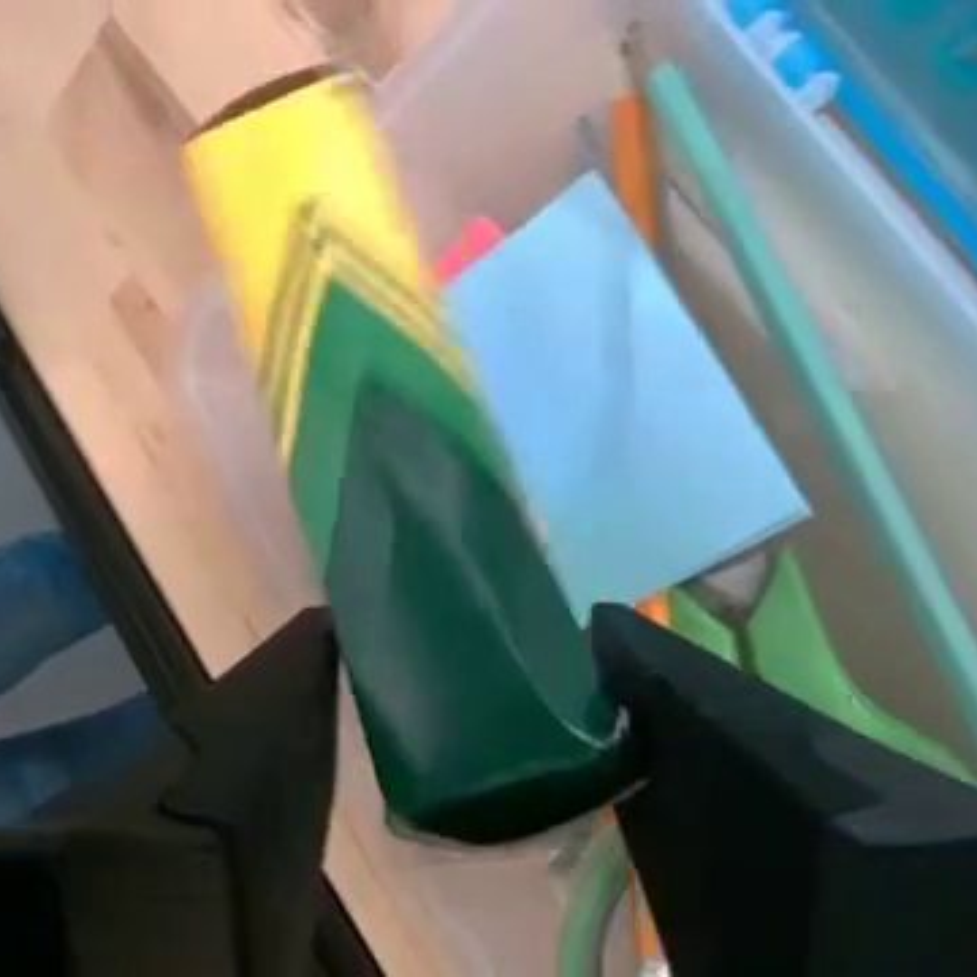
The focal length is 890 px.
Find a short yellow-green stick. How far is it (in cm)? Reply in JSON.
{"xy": [354, 408], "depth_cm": 9.1}
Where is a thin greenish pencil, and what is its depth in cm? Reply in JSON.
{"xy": [842, 413], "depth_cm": 15.5}
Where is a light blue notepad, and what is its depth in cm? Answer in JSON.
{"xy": [647, 408], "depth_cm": 15.8}
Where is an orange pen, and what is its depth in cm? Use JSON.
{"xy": [633, 142], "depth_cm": 17.5}
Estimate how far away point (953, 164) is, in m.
0.153
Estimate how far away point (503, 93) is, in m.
0.197
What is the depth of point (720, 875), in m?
0.072
